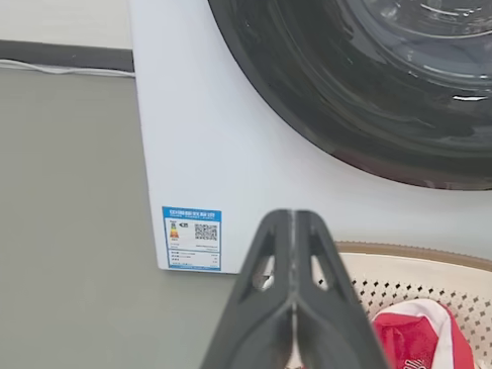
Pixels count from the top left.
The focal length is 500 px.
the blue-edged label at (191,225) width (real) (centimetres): 6
